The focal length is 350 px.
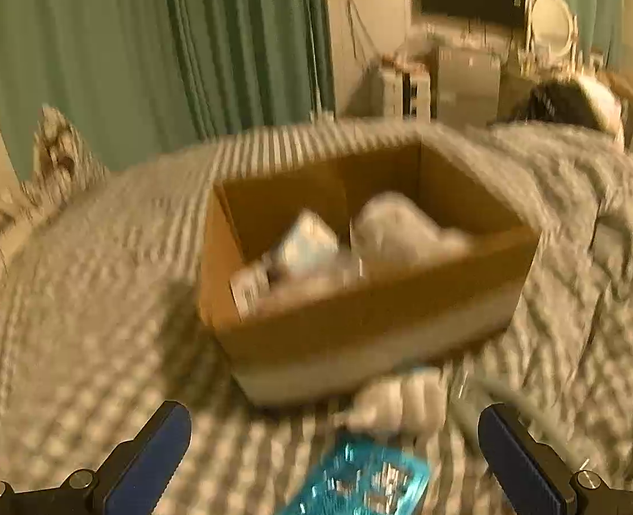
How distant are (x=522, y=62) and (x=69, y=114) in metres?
2.36

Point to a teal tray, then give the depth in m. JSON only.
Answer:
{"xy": [350, 509], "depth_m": 0.167}

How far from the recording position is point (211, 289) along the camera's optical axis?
0.21 meters

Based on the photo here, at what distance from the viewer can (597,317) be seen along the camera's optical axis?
0.26 m

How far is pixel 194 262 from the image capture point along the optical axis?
0.40 meters

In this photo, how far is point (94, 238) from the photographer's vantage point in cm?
41.9

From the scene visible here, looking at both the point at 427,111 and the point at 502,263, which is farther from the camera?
the point at 427,111

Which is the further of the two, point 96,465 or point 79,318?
point 79,318

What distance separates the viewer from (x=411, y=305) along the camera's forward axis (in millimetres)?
198

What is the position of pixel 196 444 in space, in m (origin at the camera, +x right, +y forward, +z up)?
(-0.075, 0.182, -0.111)

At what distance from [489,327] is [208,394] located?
21.6 centimetres

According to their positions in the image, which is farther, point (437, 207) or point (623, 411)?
point (437, 207)

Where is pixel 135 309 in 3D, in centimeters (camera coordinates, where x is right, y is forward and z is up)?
(-16.1, 28.0, -4.1)

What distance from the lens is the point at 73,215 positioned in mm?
472

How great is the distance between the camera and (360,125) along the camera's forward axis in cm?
66.5

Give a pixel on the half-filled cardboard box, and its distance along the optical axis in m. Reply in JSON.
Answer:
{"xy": [370, 314], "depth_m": 0.193}

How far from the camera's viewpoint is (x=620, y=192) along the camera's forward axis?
39.6 centimetres

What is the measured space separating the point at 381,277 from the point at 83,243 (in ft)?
1.35

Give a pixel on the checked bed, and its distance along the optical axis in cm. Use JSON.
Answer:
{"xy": [80, 326], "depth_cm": 24.0}

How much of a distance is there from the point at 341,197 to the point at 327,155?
0.05m
